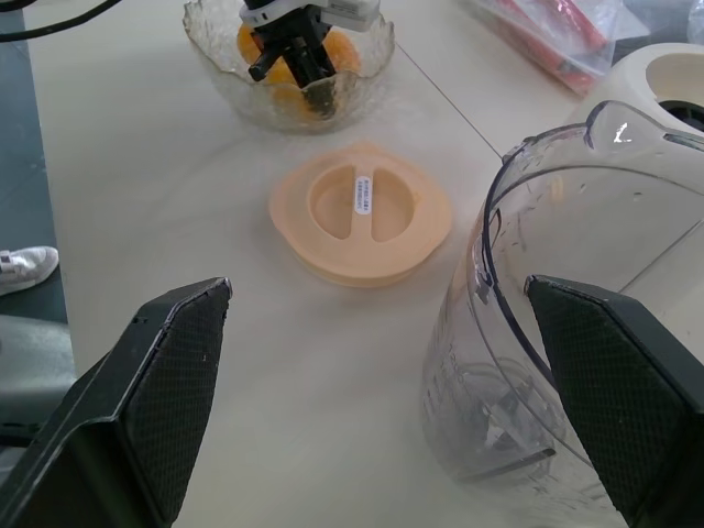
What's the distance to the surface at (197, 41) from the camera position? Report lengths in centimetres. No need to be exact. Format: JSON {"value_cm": 39}
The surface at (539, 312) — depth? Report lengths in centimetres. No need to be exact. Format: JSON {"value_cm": 10}
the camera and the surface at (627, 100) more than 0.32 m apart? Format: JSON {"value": false}
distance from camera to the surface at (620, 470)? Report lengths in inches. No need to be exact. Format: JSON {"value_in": 3}
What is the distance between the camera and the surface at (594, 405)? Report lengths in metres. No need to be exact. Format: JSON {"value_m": 0.08}
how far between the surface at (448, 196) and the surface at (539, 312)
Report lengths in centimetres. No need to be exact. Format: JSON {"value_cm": 29}
